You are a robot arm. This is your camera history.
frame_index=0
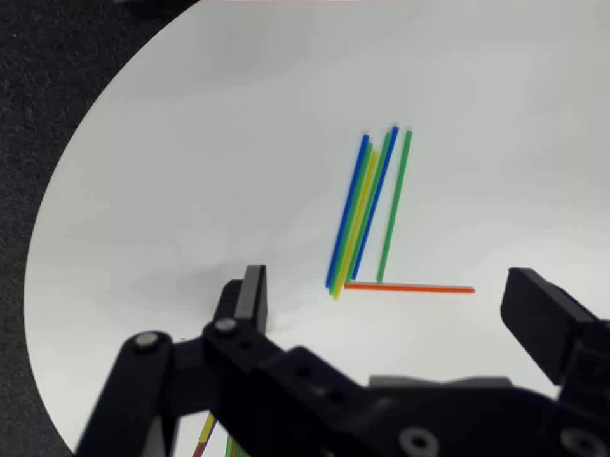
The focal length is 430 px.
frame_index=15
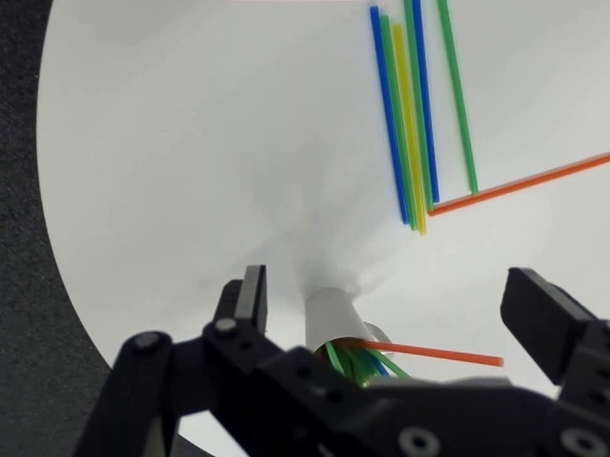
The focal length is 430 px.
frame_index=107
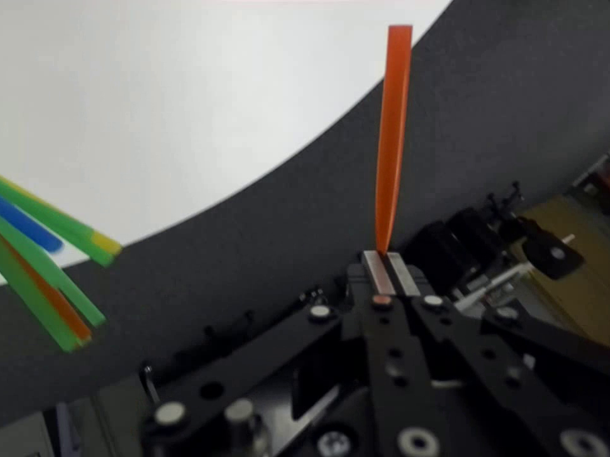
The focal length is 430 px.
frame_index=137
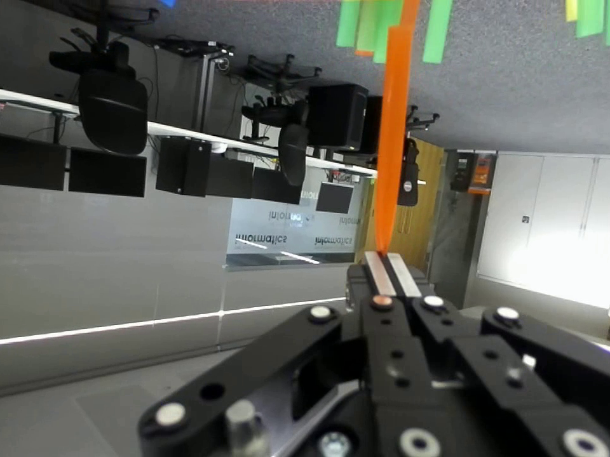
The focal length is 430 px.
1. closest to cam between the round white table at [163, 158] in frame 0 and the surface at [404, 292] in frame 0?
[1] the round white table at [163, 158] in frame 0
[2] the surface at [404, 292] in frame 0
[1]
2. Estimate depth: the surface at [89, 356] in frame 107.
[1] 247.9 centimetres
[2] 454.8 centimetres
[1]
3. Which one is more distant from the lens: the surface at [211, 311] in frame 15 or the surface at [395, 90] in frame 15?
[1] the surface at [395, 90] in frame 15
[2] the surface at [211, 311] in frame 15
[2]
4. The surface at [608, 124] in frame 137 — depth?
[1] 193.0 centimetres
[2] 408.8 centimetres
[2]
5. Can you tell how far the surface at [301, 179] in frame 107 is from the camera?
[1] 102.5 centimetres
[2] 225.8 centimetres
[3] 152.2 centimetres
[2]
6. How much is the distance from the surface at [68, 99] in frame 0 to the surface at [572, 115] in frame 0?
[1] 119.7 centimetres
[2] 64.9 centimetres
[1]
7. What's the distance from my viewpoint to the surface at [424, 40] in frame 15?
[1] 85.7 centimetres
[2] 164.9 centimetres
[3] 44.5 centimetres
[3]
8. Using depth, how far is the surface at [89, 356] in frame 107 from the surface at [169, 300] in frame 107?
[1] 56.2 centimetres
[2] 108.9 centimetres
[1]
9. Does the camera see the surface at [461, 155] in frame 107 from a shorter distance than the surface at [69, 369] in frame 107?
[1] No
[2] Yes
[1]
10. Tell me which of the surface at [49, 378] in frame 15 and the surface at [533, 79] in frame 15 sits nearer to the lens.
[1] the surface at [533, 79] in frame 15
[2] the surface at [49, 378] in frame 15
[1]
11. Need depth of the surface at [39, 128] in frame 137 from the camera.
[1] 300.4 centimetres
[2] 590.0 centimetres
[1]
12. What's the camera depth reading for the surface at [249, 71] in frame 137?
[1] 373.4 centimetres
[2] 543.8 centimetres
[1]
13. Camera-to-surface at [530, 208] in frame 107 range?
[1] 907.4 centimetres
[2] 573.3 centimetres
[2]
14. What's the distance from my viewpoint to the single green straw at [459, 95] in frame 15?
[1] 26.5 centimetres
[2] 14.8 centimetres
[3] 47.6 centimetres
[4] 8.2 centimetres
[3]
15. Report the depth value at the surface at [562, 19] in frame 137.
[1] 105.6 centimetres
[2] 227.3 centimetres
[2]
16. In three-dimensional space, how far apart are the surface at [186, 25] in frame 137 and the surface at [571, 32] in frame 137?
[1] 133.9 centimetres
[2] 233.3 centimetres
[2]
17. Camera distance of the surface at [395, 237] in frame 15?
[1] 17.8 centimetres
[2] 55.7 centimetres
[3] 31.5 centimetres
[2]
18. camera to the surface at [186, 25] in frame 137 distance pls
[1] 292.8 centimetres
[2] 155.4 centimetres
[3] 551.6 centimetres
[1]
